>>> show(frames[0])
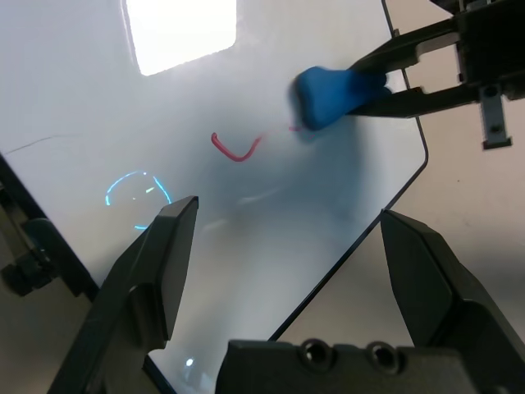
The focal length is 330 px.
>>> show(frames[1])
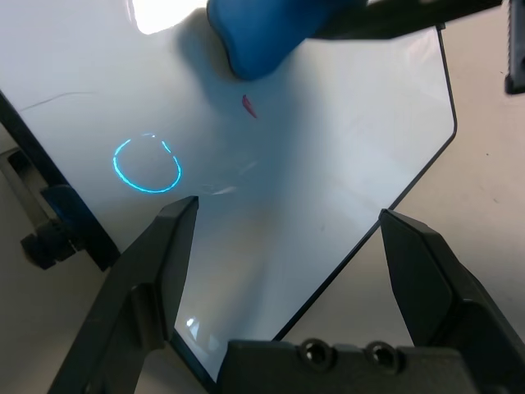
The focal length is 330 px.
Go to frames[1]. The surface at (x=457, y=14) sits 13.3 centimetres from the camera.
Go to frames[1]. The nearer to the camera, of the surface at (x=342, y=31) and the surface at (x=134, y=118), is the surface at (x=134, y=118).
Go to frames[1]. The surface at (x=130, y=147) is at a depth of 13.2 centimetres.
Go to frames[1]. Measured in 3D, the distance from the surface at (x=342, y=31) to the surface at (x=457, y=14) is 5.2 centimetres.
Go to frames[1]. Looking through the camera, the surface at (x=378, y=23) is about 15.2 centimetres away.
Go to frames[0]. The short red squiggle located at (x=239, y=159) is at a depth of 19.8 centimetres.
